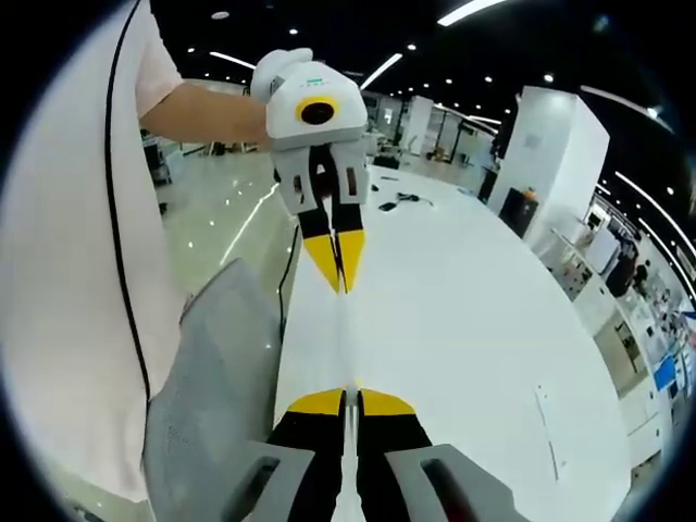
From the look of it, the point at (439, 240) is 80.8cm from the camera.
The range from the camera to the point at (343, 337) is 43.6cm.
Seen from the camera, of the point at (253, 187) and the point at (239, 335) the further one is the point at (253, 187).
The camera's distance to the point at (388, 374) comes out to 38.9cm.
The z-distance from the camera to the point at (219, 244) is 196.5cm.
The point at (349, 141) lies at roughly 16.9cm from the camera.
